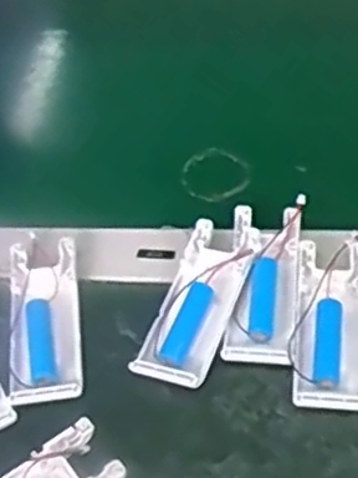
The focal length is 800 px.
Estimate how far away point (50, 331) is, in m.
0.444
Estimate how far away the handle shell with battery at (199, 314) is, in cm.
45.0
